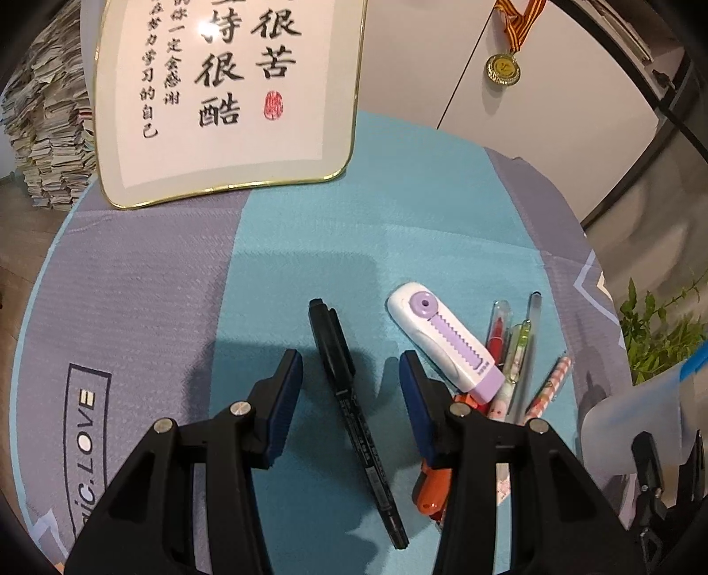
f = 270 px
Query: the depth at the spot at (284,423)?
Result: It's 8.0 centimetres away.
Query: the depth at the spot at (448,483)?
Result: It's 9.8 centimetres away.
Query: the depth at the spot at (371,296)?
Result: It's 15.2 centimetres away.
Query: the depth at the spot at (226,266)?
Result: It's 14.1 centimetres away.
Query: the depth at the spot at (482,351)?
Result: It's 13.0 centimetres away.
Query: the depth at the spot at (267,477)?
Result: It's 9.6 centimetres away.
